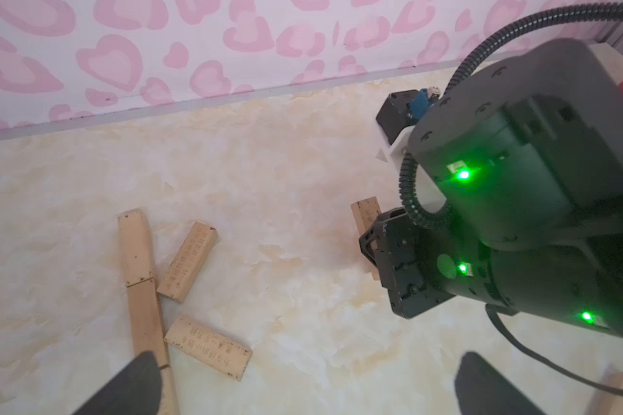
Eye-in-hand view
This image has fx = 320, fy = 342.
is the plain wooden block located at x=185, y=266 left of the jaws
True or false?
true
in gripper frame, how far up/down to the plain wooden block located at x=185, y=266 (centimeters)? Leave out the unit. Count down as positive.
12
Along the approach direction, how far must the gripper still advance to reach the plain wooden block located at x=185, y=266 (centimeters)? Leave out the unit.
19
